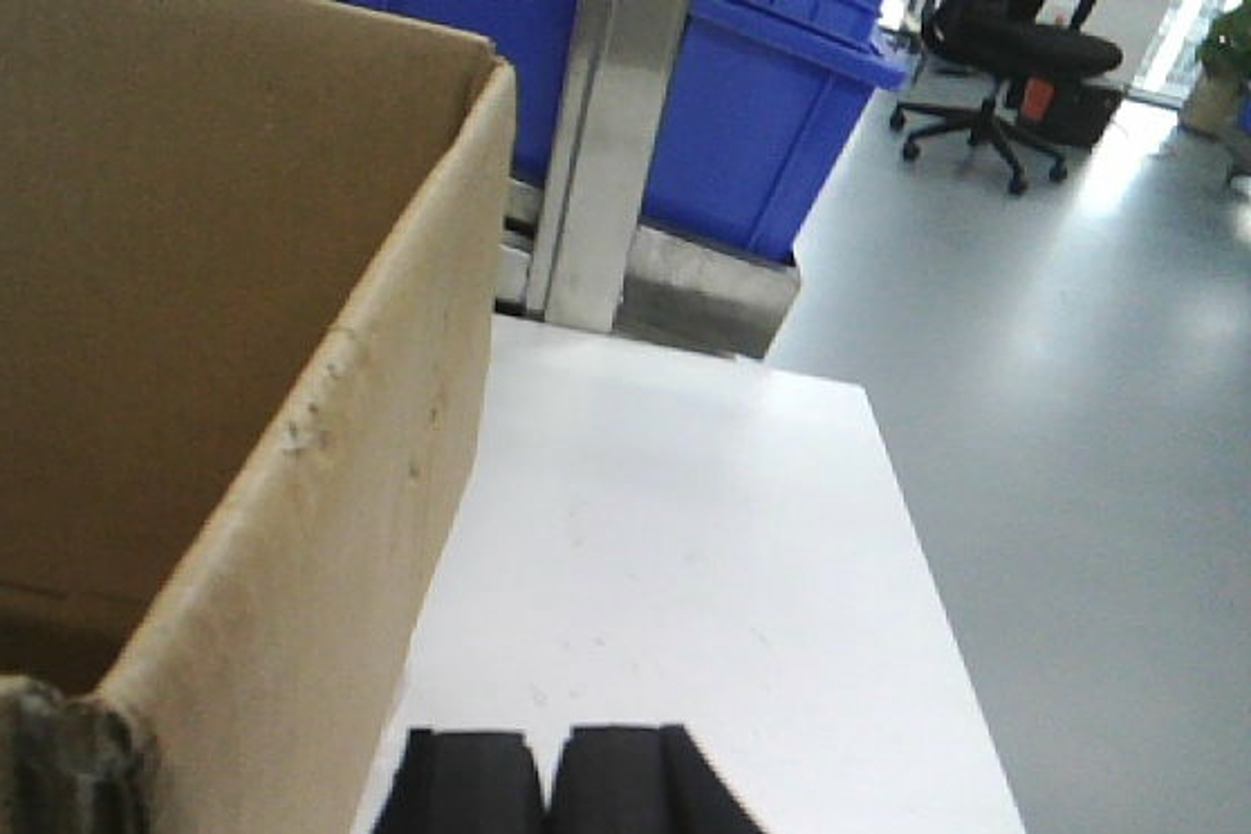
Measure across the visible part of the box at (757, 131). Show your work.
Actual size ≈ 11.5 cm
Endpoints: (666, 104), (836, 156)
Size in the image = √((836 − 666)² + (156 − 104)²) = 178 px
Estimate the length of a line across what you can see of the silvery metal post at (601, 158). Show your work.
Actual size ≈ 5.8 cm
Endpoints: (554, 149), (647, 167)
Size in the image = √((647 − 554)² + (167 − 149)²) = 95 px
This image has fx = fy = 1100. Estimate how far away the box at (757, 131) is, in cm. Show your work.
Depth = focal length × actual size / size in the image = 1100 × 11.5 / 178 = 71.1 cm
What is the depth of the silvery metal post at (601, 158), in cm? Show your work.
Depth = focal length × actual size / size in the image = 1100 × 5.8 / 95 = 67.2 cm
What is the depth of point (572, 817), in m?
0.09
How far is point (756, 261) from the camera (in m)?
0.75
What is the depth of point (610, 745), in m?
0.10
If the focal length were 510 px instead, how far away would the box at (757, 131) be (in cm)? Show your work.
Depth = focal length × actual size / size in the image = 510 × 11.5 / 178 = 32.9 cm
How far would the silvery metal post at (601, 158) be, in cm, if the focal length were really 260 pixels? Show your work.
Depth = focal length × actual size / size in the image = 260 × 5.8 / 95 = 15.9 cm
